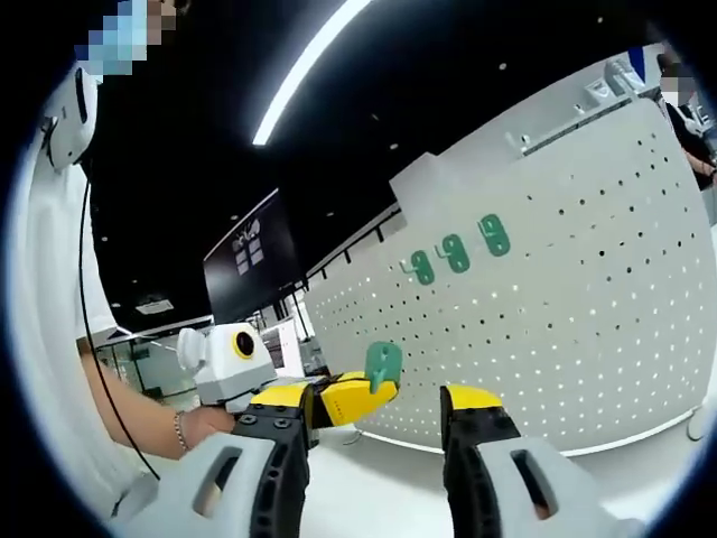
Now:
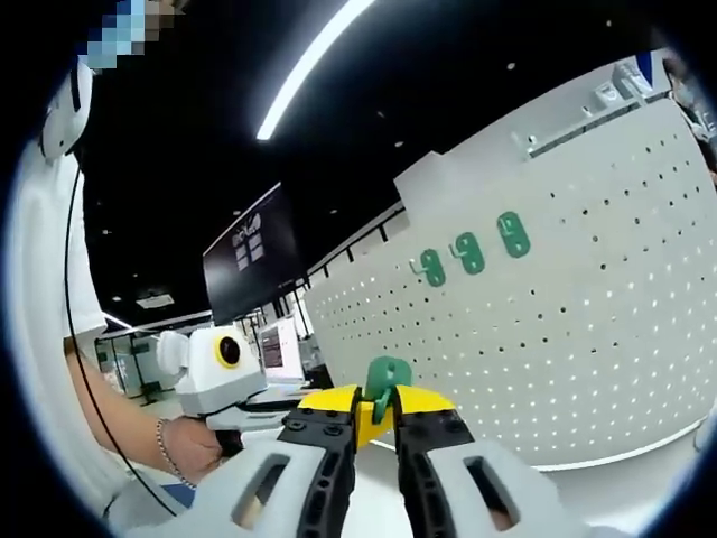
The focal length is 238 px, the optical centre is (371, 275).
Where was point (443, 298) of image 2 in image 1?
[432, 296]
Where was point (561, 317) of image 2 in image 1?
[543, 311]
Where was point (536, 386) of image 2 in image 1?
[523, 375]
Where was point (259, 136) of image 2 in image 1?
[256, 140]
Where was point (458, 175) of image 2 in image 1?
[453, 175]
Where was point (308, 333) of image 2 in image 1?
[308, 336]
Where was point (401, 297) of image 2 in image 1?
[395, 295]
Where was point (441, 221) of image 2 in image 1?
[429, 224]
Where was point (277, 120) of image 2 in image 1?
[274, 123]
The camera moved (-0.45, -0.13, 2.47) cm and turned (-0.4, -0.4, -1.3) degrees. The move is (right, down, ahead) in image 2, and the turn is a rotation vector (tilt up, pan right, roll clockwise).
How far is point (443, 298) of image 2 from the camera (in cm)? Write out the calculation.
Same point in image 1: (432, 296)
Lens distortion: small
Corrected for the turn = (432, 296) rotated by (0.4, 0.4, 1.3) degrees = (433, 296)
Shift in x = 433 - 443 = -10 px
Pixels from centre = 433 - 371 = 62 px
Depth = (focal length · move right - pixels from centre · move ahead) / shift = (238 · (-0.45) - 62 · 2.47) / (-10) = (-107.1 - 153.14) / (-10) = -260.24 / (-10) = 26.0 cm
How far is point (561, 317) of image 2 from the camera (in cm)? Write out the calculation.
Same point in image 1: (543, 311)
Lens distortion: too large to triangulate
Estimated depth ≈ 17.0 cm
